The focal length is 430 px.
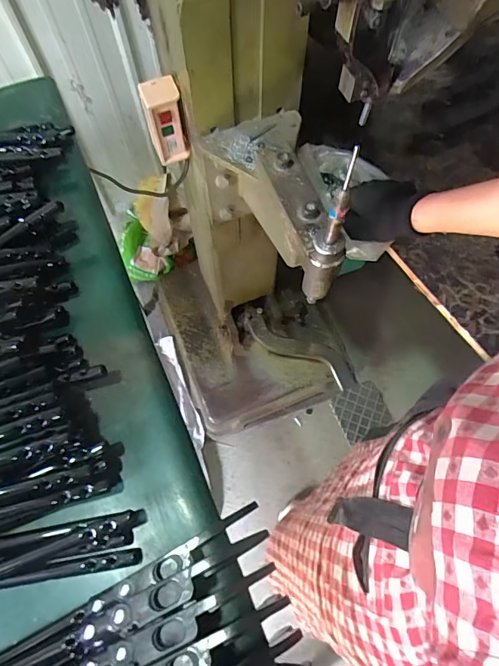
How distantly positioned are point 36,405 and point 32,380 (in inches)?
1.16

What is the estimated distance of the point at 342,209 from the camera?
417 millimetres

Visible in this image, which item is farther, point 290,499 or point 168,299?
point 168,299

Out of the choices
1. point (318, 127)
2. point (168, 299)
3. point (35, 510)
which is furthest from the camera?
point (168, 299)

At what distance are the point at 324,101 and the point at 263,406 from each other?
0.814 meters

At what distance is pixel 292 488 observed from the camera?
1192 mm

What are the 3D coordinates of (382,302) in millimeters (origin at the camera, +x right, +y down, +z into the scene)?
(381, -88, 1250)

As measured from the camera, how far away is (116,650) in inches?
14.58

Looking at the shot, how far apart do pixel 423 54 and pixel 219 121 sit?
352mm

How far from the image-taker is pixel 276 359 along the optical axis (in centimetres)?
119.5

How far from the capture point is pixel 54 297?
55.5 centimetres

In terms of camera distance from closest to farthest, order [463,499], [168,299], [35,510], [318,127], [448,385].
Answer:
1. [463,499]
2. [448,385]
3. [35,510]
4. [318,127]
5. [168,299]

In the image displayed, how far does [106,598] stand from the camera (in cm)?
40.9

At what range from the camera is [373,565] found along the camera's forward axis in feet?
1.134

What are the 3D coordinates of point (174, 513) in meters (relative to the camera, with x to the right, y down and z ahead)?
(-0.080, 0.191, 0.456)

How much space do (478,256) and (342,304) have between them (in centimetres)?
63.4

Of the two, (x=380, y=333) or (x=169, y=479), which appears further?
(x=380, y=333)

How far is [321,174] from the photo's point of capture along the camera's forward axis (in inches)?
24.04

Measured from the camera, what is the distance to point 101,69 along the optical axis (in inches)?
40.78

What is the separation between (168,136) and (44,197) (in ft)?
0.634

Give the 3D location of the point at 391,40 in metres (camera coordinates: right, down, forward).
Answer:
(0.088, -0.183, 0.271)

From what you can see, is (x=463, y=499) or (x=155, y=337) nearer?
(x=463, y=499)

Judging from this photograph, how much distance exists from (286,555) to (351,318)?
784 millimetres
